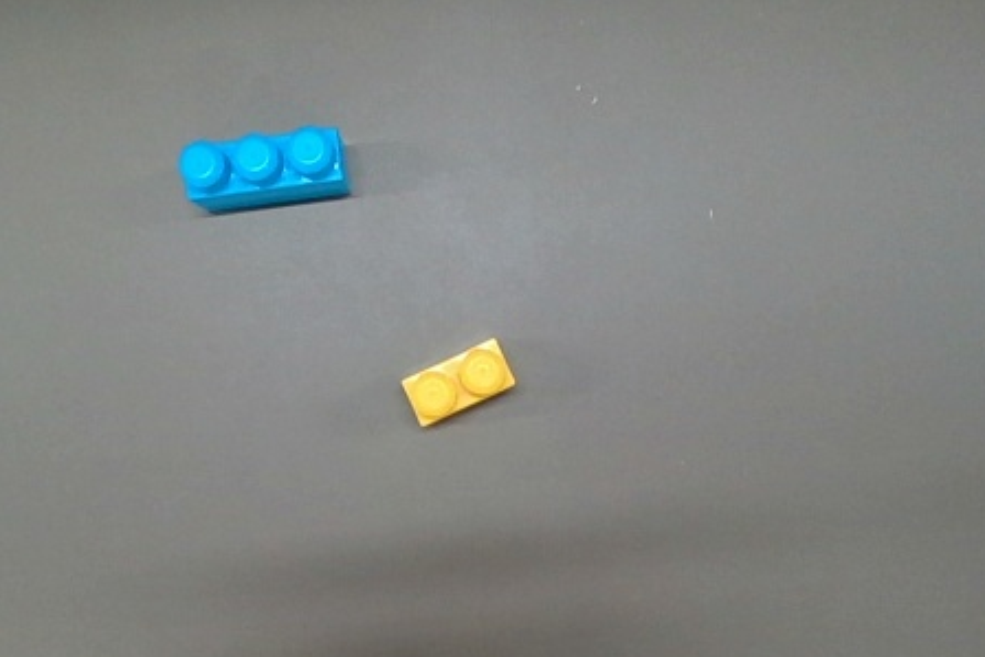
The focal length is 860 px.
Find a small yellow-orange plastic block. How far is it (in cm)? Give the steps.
Position in the image: (473, 374)
Opposite edges: (412, 404), (506, 361)
Size in pixels = √((506 - 412)² + (404 - 361)²) = 103 px
Real size ≈ 6.1 cm
Depth = focal length · real size / size in pixels = 860 · 6.1 / 103 = 50.9 cm
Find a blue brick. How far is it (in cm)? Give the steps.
Position in the image: (293, 165)
Opposite edges: (182, 180), (344, 158)
Size in pixels = √((344 - 182)² + (180 - 158)²) = 163 px
Real size ≈ 9.4 cm
Depth = focal length · real size / size in pixels = 860 · 9.4 / 163 = 49.6 cm
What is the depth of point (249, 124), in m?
0.539
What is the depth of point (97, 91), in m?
0.540
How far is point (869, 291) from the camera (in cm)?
53.4
